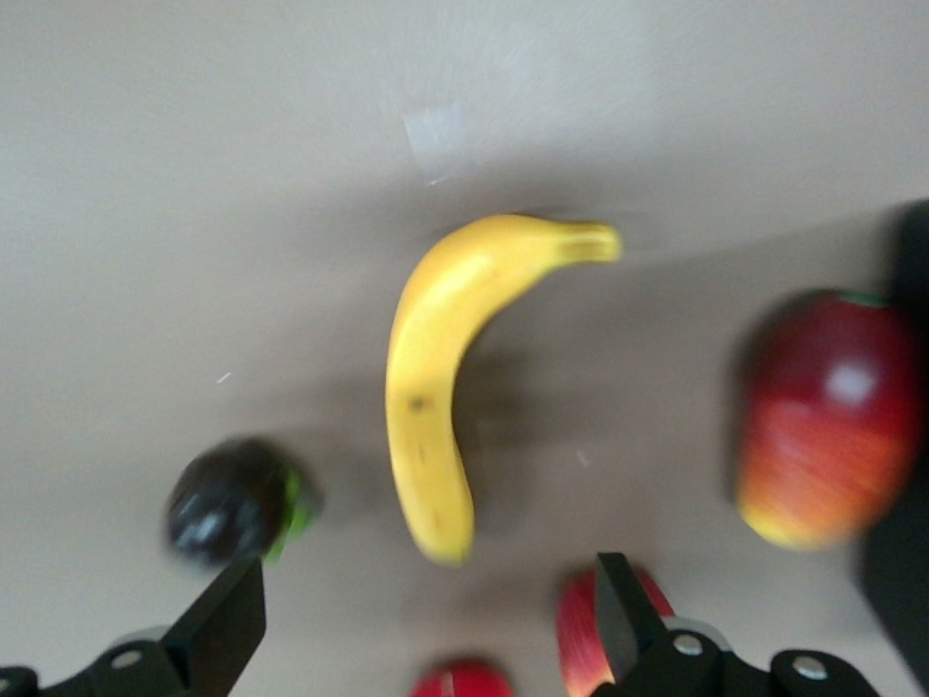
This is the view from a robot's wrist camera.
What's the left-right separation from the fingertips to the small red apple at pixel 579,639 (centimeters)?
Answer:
Right 6.6 cm.
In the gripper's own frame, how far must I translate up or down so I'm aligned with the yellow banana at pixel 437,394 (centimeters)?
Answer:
Up 3.7 cm.
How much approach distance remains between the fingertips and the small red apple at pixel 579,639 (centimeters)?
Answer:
About 11.1 cm.
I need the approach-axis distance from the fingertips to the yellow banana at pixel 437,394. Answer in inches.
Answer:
About 3.6 in.
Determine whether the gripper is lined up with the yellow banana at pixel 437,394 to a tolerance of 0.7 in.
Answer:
Nope.
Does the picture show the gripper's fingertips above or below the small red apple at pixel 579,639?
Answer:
Above.
